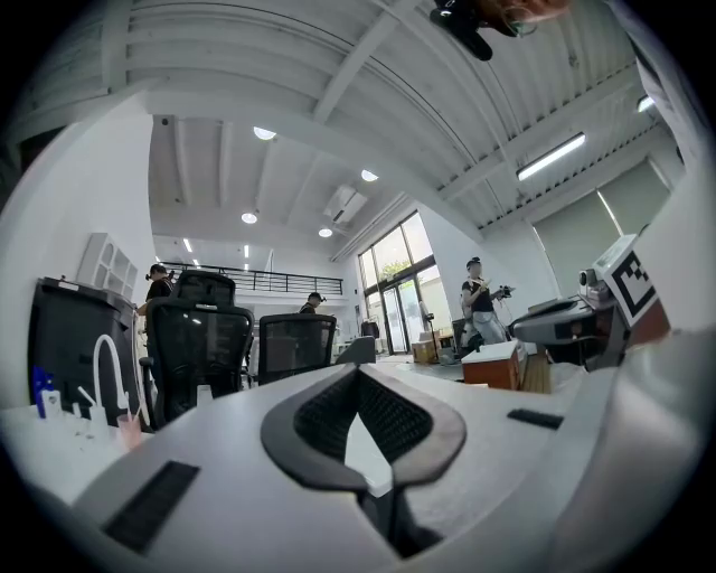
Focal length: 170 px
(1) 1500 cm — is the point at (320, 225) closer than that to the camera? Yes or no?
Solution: Yes.
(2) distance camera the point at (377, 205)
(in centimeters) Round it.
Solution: Approx. 555 cm.
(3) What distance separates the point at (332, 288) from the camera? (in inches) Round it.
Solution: Approx. 294 in.
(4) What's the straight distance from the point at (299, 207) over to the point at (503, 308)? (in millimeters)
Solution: Approx. 6760 mm.
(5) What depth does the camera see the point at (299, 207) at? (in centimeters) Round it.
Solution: Approx. 569 cm.
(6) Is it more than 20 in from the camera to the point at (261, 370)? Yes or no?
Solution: Yes.
